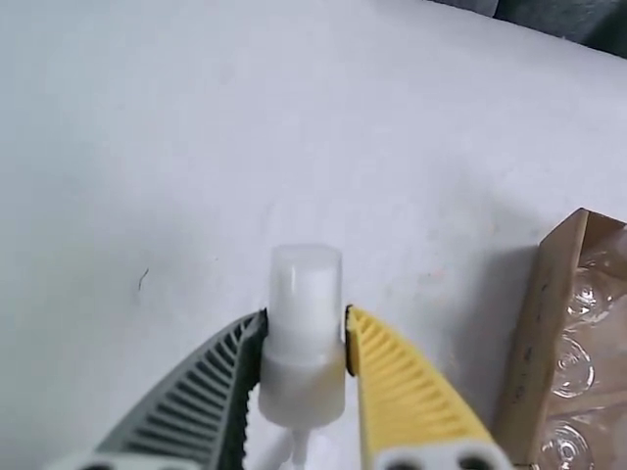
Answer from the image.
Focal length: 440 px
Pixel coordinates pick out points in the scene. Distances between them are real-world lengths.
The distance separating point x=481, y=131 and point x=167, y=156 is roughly 0.24 meters.
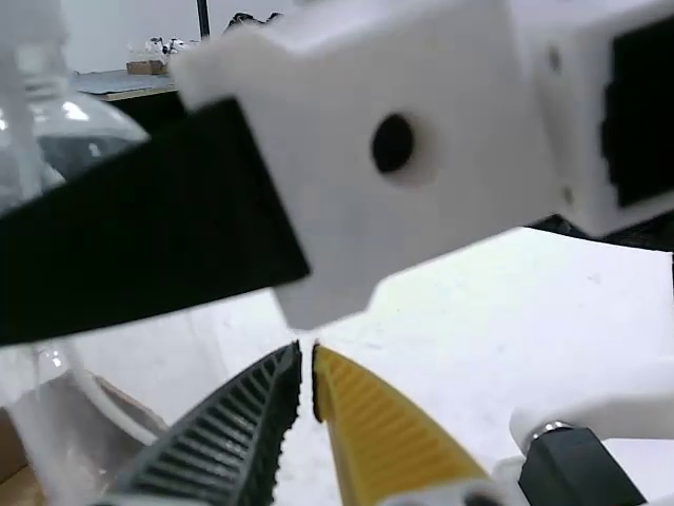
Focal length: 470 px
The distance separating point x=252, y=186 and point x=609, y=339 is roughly 0.44 meters.
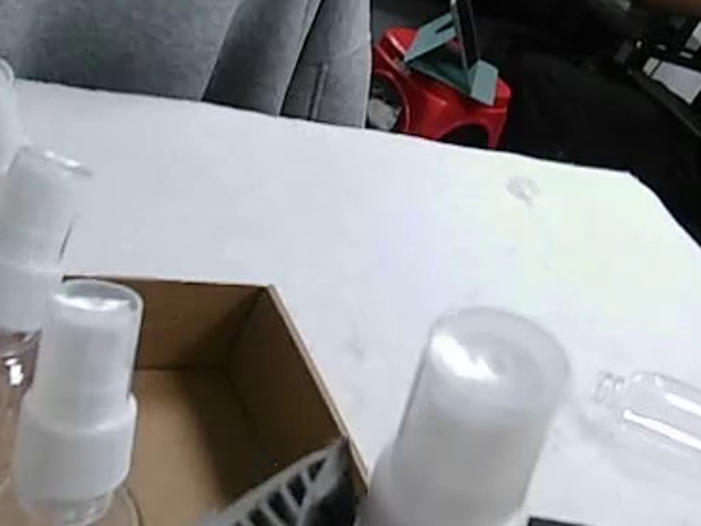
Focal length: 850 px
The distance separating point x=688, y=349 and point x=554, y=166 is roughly 0.24 meters.
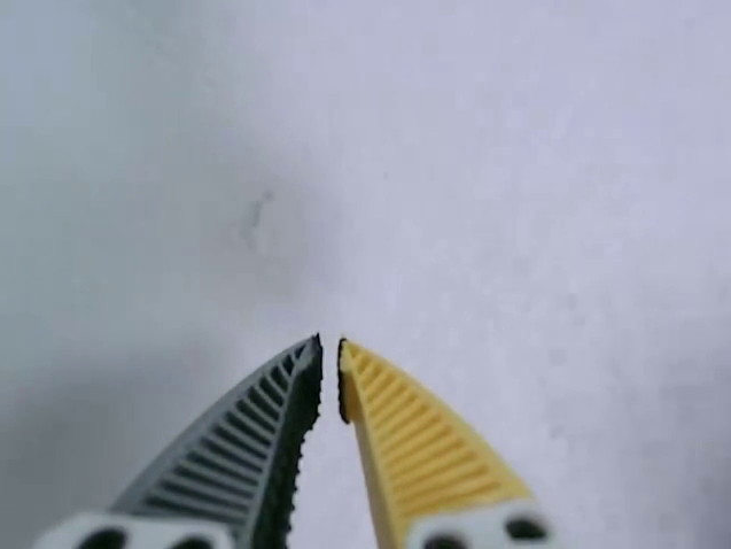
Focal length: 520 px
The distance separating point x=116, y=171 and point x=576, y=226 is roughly 0.15 meters.
